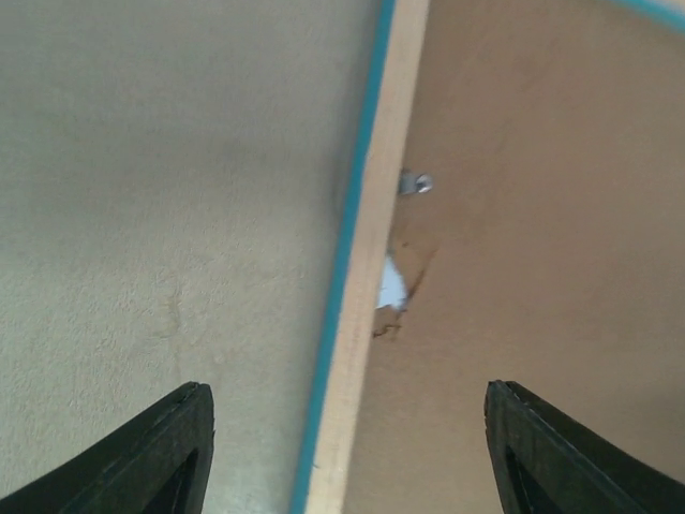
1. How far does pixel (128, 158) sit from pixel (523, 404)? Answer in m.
0.149
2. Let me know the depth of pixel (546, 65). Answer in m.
0.192
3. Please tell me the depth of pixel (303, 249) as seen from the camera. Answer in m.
0.170
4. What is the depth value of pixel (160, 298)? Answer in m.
0.155
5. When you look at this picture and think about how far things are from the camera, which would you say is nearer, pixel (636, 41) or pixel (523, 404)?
pixel (523, 404)
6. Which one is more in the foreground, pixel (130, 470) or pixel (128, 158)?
pixel (130, 470)
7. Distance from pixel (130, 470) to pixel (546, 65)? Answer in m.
0.218
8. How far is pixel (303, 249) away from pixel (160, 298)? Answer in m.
0.057
